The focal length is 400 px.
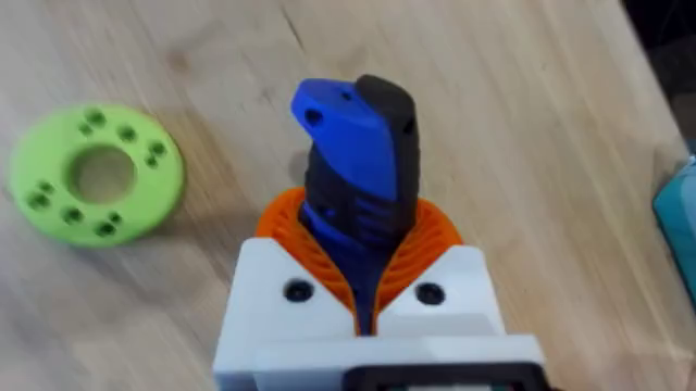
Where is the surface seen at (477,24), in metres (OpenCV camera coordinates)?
(0.110, -0.146, 0.350)

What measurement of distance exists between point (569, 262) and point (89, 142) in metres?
0.400

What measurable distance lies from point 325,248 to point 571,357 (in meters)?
0.326

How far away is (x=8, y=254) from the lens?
0.240 meters

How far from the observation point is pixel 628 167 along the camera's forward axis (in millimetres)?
403

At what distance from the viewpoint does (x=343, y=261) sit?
6.80 inches

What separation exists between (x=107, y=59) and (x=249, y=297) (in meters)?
0.213

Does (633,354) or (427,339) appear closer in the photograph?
(427,339)

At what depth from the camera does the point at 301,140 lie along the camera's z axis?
0.975 ft

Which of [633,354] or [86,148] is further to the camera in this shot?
[633,354]

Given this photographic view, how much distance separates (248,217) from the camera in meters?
0.284

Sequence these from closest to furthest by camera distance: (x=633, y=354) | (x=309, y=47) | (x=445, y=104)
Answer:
(x=309, y=47) → (x=445, y=104) → (x=633, y=354)

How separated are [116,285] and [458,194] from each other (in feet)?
0.859

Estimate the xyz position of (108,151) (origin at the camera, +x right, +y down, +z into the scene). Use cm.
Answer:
(-15.6, -2.5, 25.3)

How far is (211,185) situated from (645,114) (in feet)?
1.415

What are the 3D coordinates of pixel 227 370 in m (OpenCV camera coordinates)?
(-0.038, 0.055, 0.121)

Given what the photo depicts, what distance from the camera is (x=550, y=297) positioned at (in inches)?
14.48

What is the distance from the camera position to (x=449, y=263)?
0.154 meters

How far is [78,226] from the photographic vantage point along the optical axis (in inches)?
9.23

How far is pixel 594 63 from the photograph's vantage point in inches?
15.39

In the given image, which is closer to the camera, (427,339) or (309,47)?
(427,339)

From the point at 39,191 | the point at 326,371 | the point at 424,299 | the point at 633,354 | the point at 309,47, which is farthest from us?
the point at 633,354

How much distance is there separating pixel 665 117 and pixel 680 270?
164 millimetres
